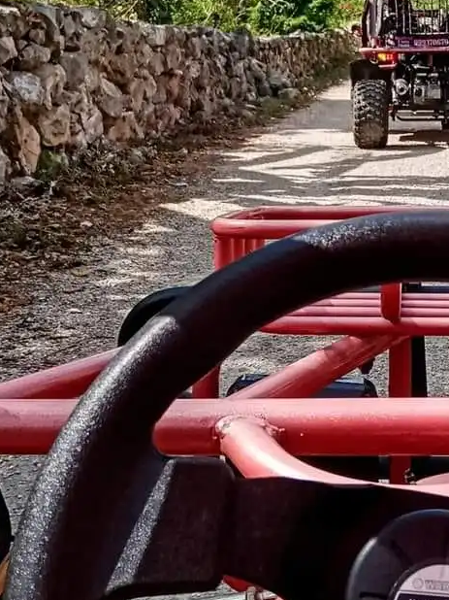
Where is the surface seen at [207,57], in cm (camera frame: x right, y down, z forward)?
(-25, -326, 1462)

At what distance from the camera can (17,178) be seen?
25.8 ft

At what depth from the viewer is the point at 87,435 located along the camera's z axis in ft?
2.71

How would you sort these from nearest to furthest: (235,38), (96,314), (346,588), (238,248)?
(346,588), (238,248), (96,314), (235,38)

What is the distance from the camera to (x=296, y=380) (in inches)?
60.3

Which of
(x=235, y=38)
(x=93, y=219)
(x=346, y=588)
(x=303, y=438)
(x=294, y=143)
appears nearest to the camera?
(x=346, y=588)

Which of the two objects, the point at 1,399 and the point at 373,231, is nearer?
the point at 373,231

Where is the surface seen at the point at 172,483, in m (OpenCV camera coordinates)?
(-0.04, 0.13, 0.83)

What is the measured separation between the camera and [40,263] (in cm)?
630

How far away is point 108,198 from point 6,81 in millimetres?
1145

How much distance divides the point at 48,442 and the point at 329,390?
83cm

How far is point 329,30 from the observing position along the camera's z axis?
2602 cm

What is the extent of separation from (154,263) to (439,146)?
21.4 feet

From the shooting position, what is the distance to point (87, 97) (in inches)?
376

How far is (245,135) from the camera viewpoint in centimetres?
1367

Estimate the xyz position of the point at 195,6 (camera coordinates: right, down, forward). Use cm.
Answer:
(-49, -465, 1710)

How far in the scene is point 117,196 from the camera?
8490 mm

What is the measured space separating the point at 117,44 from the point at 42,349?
6.56 meters

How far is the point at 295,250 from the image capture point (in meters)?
0.84

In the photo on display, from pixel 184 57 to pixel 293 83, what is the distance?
734cm

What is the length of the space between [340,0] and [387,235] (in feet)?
88.7

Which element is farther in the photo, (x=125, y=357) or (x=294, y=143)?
(x=294, y=143)

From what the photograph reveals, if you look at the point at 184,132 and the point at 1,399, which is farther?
the point at 184,132
